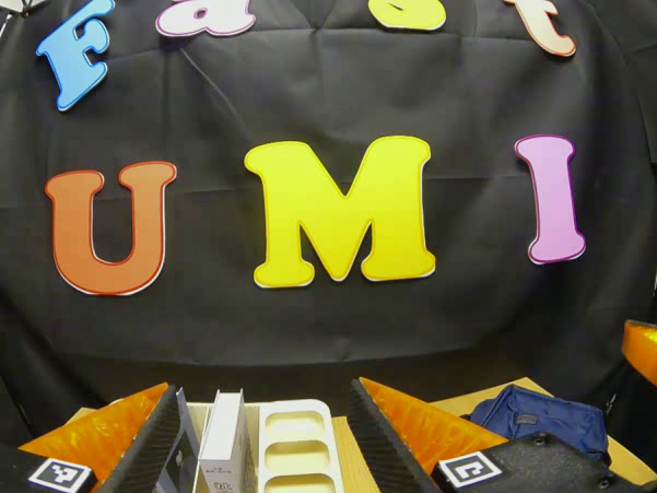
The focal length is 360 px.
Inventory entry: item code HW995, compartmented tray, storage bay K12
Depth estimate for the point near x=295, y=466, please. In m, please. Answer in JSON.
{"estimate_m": 0.344}
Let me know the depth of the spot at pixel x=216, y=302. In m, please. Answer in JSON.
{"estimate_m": 0.574}
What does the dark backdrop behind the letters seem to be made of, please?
Black fabric
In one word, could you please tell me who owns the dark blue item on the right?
Unknown
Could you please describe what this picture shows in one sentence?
Colourful cut-out letters, including a large "UMI", hang on a black cloth above a table holding a pale compartmented tray, a white box-like item and a dark blue fabric item, with orange gripper fingers in the foreground.
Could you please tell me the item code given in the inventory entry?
HW995
